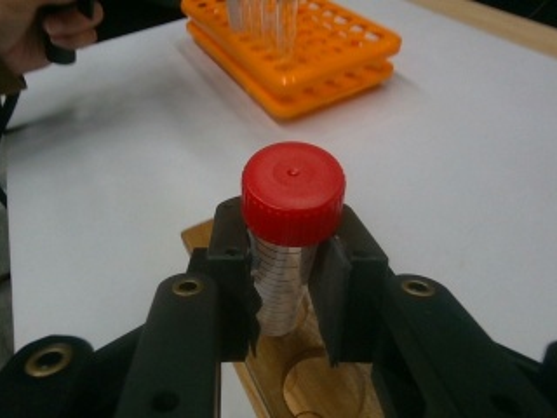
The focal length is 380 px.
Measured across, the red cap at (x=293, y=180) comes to 2.1 cm.
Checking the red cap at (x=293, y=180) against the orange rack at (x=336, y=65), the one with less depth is the red cap.
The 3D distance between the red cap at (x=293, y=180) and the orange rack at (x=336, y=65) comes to 25.6 cm.
